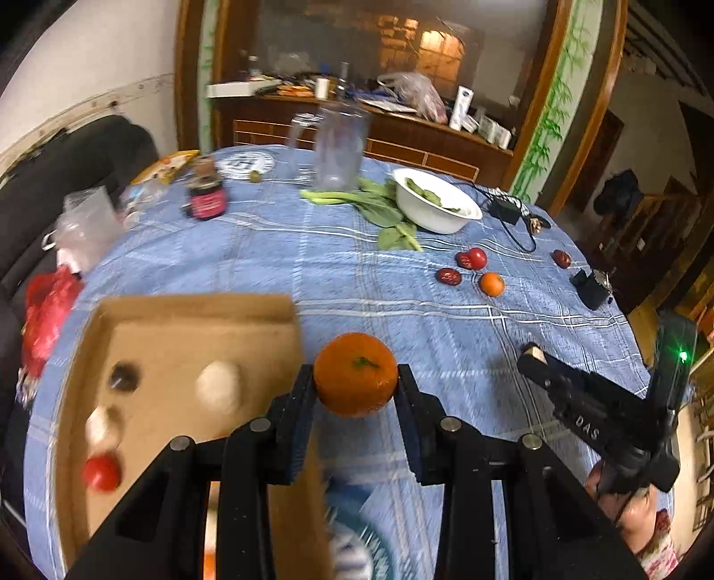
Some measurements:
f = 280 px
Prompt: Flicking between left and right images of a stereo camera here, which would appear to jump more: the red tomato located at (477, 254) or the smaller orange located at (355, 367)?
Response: the smaller orange

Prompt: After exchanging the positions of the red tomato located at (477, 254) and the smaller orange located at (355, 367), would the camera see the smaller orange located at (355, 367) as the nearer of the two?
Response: no

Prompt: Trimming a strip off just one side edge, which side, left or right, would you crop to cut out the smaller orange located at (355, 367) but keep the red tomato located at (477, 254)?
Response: left

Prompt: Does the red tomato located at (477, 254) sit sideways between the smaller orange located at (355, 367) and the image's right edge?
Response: yes

